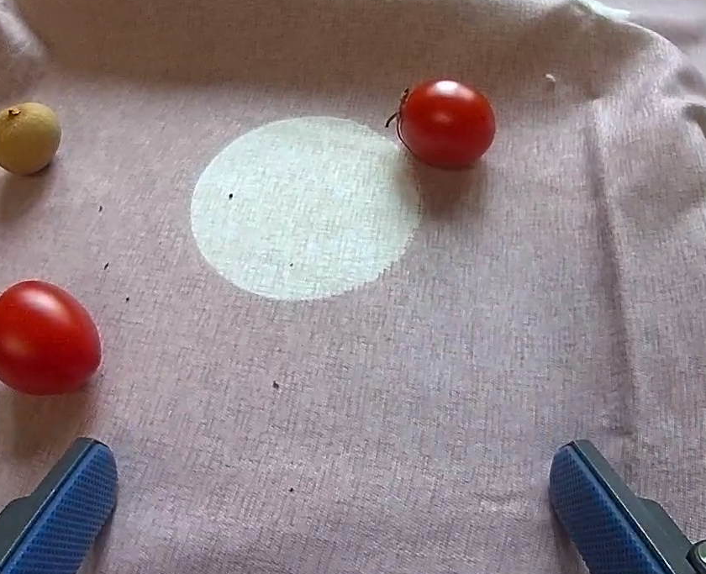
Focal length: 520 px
Input: Is the camera more than 5.5 centimetres away from the spot at pixel x=439, y=526?
(1) Yes (2) No
Output: (1)
Input: Checking: how far is the spot at pixel x=265, y=80 from my camera right now?
(1) 30.5 centimetres (2) 17.5 centimetres
Output: (2)
Input: Determine whether the spot at pixel x=424, y=276 or the spot at pixel x=335, y=514 is closer to the camera.
(1) the spot at pixel x=335, y=514 (2) the spot at pixel x=424, y=276
Output: (1)
Input: Compute the norm of the vector from the cloth at x=340, y=391 to the spot at pixel x=356, y=301.
(1) 5.4 centimetres (2) 2.5 centimetres
Output: (2)
